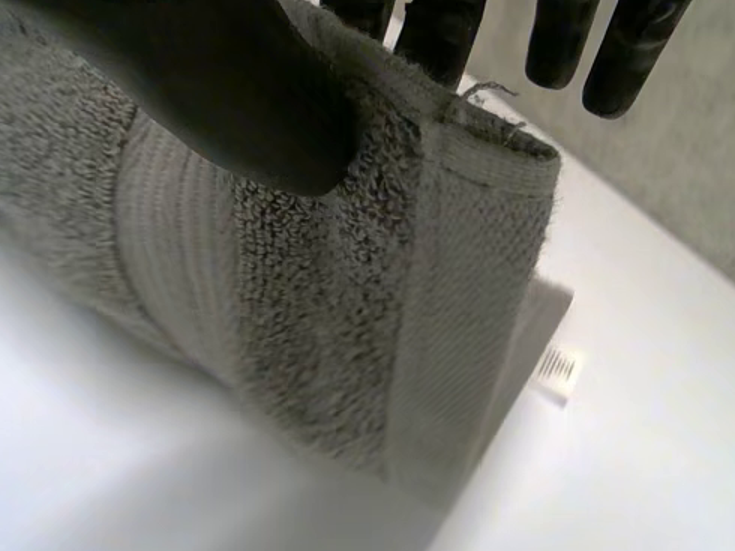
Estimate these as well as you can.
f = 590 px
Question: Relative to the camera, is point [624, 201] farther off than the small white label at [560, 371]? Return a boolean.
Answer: true

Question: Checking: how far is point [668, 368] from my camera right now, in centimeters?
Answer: ~40.4 centimeters

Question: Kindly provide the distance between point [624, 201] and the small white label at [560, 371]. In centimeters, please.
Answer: ~36.5 centimeters

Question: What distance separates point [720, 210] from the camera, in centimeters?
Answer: ~60.1 centimeters

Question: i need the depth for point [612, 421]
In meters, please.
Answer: ~0.332 meters

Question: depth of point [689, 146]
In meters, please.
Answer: ~0.603 meters

